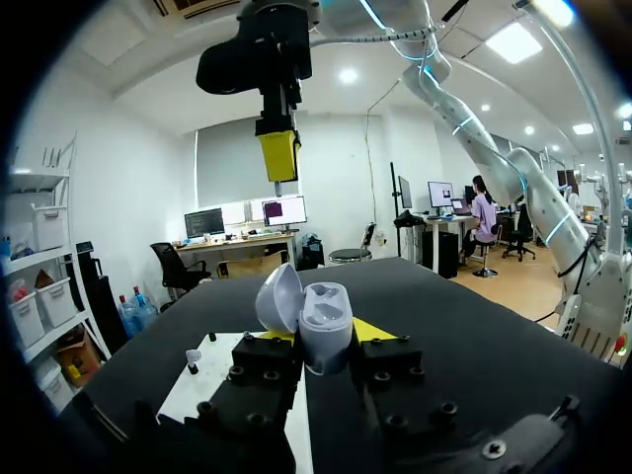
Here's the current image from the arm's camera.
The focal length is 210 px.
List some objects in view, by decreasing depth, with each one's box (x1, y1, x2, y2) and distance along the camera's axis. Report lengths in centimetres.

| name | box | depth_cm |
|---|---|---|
| computer monitor | [465, 186, 476, 205] | 269.1 |
| computer monitor | [262, 197, 307, 226] | 258.5 |
| computer monitor | [185, 208, 225, 238] | 252.4 |
| computer monitor | [429, 182, 454, 207] | 246.1 |
| laptop | [451, 198, 471, 216] | 244.6 |
| computer monitor | [399, 176, 413, 208] | 230.2 |
| wooden desk | [177, 233, 295, 267] | 214.0 |
| black office chair | [473, 223, 503, 277] | 186.6 |
| black office chair | [150, 243, 211, 291] | 172.2 |
| black office chair | [329, 223, 376, 264] | 168.8 |

